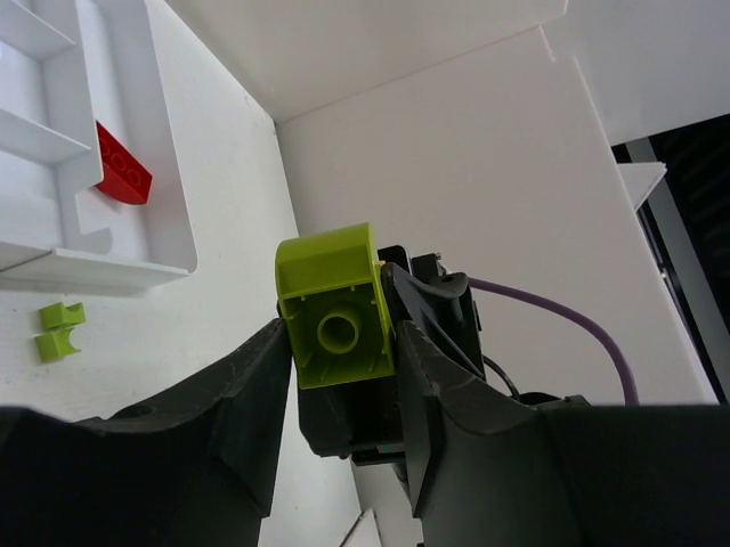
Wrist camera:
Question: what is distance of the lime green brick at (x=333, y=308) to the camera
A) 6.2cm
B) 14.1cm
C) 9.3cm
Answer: B

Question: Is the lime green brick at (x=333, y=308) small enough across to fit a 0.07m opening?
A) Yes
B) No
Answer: A

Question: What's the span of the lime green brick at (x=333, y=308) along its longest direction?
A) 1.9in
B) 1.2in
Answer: A

